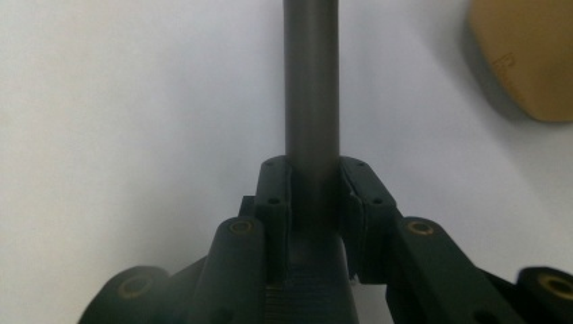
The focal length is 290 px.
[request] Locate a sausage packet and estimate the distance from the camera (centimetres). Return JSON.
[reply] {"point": null, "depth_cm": null}
[request] Which one is less deep in the scene, the spot at (454, 50) or the spot at (314, 267)? Return JSON.
[reply] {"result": "spot at (314, 267)"}
[request] i need the depth for the rod
Report lengths in centimetres. Return JSON.
[reply] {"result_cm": 8.4}
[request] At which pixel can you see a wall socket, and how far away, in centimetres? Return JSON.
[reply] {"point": null, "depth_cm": null}
